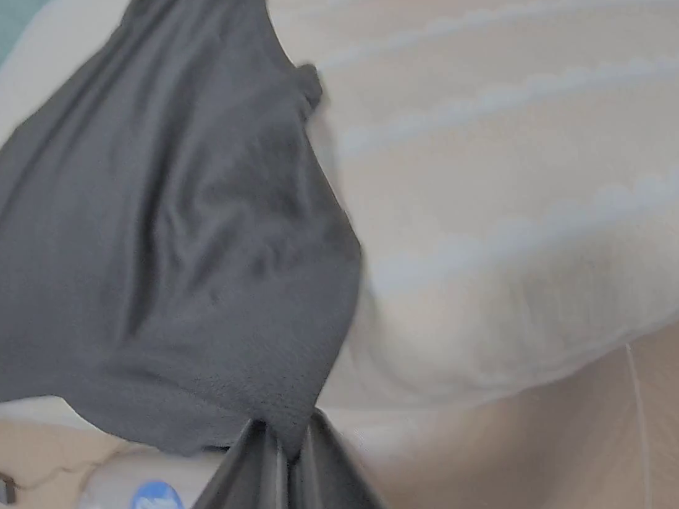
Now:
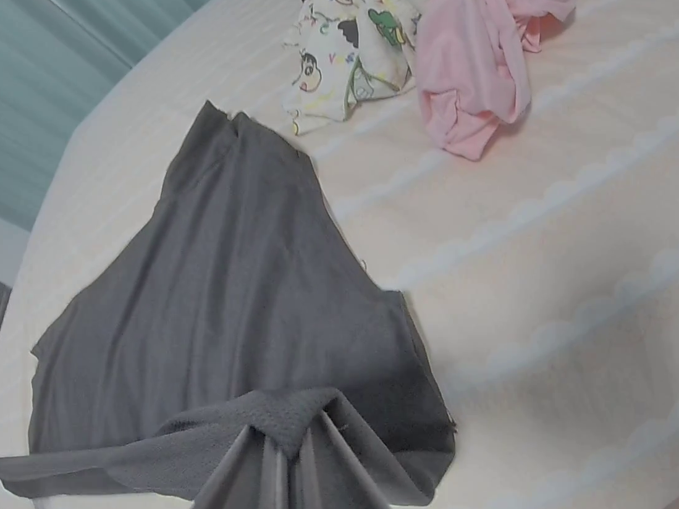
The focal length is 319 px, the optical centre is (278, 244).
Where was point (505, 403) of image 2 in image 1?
[401, 160]
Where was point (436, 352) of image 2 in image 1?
[336, 118]
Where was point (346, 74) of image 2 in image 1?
out of view
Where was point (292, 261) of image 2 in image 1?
[217, 61]
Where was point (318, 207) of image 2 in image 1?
[251, 20]
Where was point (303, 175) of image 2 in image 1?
out of view
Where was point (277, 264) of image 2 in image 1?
[203, 64]
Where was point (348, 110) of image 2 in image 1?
out of view
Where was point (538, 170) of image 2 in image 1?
[461, 1]
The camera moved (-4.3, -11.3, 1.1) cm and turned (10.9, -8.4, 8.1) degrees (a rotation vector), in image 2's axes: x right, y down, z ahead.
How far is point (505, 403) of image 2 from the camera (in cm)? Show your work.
Match in image 1: (401, 160)
Lens distortion: too large to triangulate
Depth by eye: about 14.4 cm
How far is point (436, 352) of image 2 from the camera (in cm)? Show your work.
Match in image 1: (336, 118)
Lens distortion: too large to triangulate
Depth by eye: about 17.8 cm
